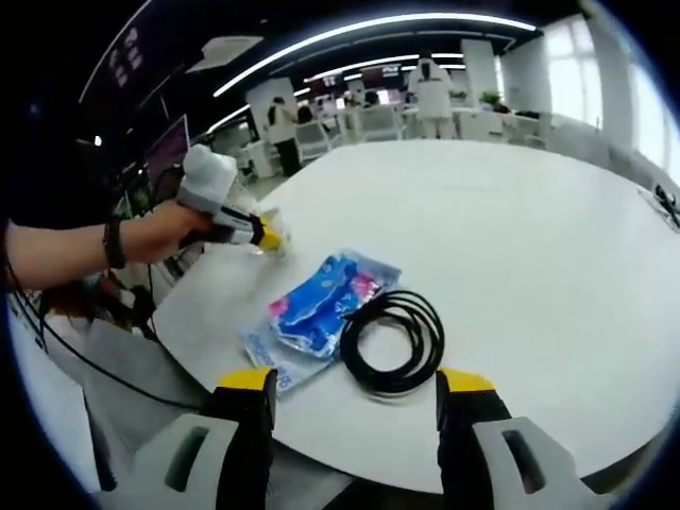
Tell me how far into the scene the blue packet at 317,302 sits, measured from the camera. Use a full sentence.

The depth at the blue packet at 317,302 is 0.264 m.

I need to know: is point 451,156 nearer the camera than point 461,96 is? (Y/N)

Y

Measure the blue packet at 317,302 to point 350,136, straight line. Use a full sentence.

The segment joining the blue packet at 317,302 and point 350,136 has a length of 3.494 m.

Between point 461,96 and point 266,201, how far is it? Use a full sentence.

The 3D distance between point 266,201 and point 461,96 comes to 4.645 m.

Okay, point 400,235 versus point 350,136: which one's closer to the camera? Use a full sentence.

Point 400,235 and point 350,136 differ in depth, and the closer of them is point 400,235.

